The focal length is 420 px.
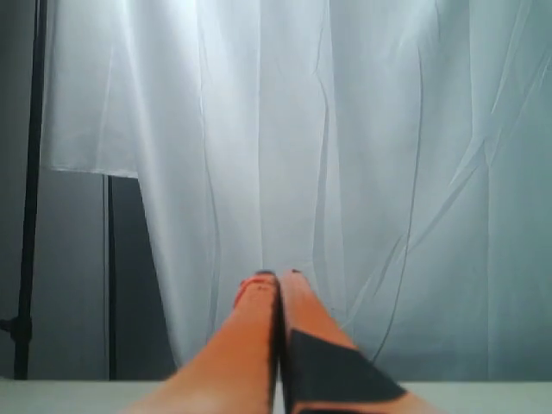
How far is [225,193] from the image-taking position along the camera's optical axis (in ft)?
2.49

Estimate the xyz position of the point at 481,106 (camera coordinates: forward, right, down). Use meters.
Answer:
(0.750, 0.363, -0.142)

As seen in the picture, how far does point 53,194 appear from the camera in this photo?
41.68 inches

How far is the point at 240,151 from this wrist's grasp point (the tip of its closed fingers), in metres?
0.64

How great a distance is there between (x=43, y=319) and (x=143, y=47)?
750 mm

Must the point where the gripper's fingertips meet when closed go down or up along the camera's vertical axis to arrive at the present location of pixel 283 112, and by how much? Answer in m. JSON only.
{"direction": "up", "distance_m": 0.164}

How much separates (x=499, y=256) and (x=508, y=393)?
0.736 ft

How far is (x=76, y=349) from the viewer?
1.08 metres

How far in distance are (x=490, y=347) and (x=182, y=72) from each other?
0.74 metres

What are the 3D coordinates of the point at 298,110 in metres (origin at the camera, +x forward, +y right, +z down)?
(0.748, 0.043, -0.135)

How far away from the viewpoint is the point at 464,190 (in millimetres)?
757

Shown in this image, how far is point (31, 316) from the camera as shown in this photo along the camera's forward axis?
2.482 feet

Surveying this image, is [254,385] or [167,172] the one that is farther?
[167,172]

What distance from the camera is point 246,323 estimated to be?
8.7 cm

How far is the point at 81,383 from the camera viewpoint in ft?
2.21

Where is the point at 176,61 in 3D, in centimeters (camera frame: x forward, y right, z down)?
(74.5, -17.1, -22.0)

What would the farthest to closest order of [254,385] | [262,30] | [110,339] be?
[110,339]
[262,30]
[254,385]

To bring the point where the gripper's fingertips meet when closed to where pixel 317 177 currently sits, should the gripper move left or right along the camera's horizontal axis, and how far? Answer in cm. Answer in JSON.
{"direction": "right", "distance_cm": 7.6}

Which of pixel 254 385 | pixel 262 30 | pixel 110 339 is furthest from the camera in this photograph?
pixel 110 339

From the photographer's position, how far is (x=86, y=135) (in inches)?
30.58

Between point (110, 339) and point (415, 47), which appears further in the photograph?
point (110, 339)

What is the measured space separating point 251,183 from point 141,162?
7.87 inches

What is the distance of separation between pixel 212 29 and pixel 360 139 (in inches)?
12.63

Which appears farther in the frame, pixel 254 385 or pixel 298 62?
pixel 298 62

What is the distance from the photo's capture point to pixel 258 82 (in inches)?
29.31

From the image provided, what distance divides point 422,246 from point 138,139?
54.2 cm

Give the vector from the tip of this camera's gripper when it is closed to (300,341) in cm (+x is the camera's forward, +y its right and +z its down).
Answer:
(-3.9, 0.3, -0.3)
